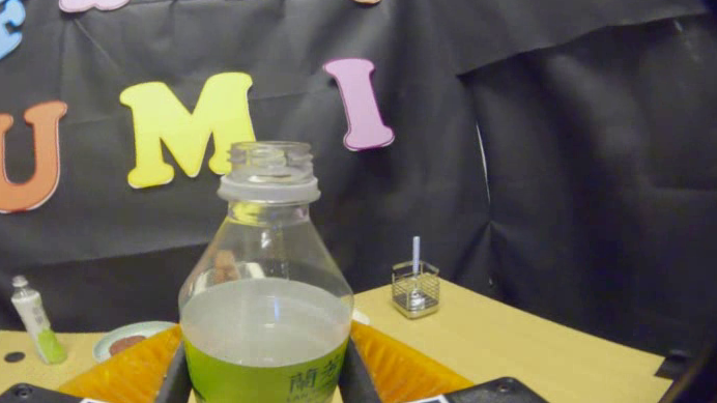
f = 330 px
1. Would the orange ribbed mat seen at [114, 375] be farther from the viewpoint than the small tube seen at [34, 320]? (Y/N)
N
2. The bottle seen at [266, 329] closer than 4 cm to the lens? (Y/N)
N
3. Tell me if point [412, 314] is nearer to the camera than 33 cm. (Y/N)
N
